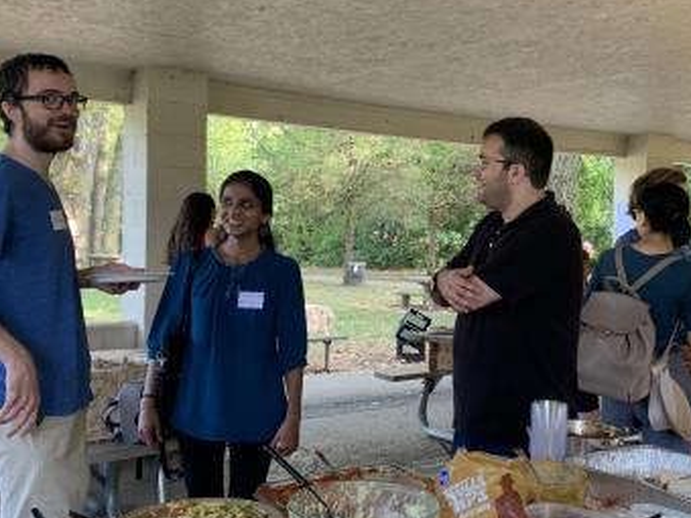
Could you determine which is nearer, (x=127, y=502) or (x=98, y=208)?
(x=127, y=502)

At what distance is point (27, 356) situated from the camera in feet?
5.69

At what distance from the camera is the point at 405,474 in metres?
1.62

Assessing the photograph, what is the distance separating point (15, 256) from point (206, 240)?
160 cm

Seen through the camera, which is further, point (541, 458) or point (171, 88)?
point (171, 88)

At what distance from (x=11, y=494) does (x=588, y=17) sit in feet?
11.5

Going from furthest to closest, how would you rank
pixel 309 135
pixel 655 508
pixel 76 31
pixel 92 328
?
pixel 309 135
pixel 92 328
pixel 76 31
pixel 655 508

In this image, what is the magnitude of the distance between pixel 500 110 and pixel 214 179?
14.7 metres

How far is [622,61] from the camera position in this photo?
5205mm

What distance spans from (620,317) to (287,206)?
17.9 meters

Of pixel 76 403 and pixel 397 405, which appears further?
pixel 397 405

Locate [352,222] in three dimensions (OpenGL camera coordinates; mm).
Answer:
(216, 918, -20239)

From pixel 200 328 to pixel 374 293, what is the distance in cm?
1440

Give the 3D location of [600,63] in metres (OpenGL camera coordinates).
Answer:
(1.74, 1.33, -5.29)

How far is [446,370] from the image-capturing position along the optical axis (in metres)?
5.42

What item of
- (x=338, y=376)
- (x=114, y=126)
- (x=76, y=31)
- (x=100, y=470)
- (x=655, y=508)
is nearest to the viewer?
(x=655, y=508)

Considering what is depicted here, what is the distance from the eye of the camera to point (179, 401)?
2.50 metres

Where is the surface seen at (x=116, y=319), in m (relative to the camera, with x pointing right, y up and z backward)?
(-1.79, -0.49, -6.61)

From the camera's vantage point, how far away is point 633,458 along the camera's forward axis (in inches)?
72.1

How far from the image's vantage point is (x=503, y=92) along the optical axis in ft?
21.7

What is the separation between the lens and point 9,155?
1.89 m

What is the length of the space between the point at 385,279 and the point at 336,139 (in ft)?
12.4

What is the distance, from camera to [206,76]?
254 inches
